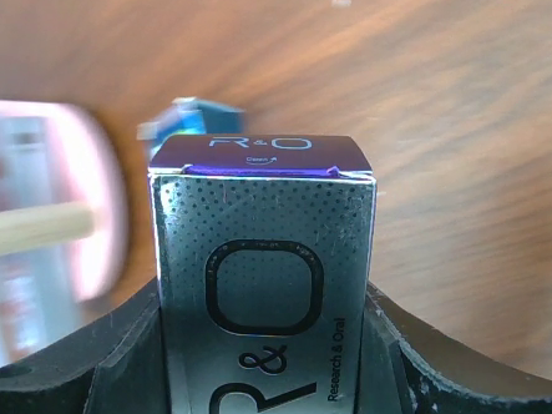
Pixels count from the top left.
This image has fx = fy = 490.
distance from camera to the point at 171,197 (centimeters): 10
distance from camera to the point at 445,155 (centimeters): 22
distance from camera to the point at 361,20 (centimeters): 24
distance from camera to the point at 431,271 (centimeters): 24
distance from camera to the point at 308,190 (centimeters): 10
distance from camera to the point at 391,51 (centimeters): 24
